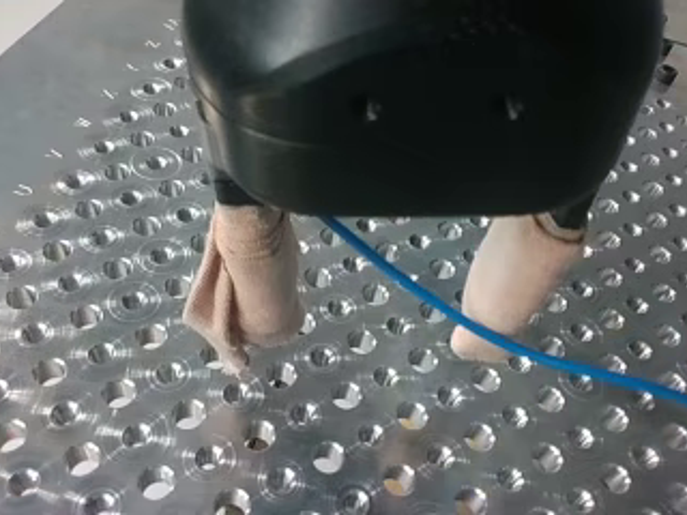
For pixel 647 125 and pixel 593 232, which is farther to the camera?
pixel 647 125

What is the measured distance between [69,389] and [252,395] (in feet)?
0.162

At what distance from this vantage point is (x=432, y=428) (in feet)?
0.615

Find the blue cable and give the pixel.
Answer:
(557, 363)

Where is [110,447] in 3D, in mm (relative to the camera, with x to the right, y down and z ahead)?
(-61, 50, 170)

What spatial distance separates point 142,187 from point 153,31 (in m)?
0.101

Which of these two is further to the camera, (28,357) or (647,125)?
(647,125)

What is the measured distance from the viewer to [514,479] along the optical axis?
181 mm

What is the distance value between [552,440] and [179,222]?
0.139 meters

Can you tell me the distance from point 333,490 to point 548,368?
0.266 ft

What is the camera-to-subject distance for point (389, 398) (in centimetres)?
19.2

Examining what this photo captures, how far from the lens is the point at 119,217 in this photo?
22.2cm

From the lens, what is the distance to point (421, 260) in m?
0.230

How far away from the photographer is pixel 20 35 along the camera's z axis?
28.0 centimetres

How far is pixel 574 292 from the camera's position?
0.231 meters

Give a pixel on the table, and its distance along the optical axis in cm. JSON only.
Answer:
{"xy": [48, 267], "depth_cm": 20.4}

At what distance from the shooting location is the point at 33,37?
280 mm

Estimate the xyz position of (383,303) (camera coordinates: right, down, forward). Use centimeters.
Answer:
(1.3, 1.5, 21.5)
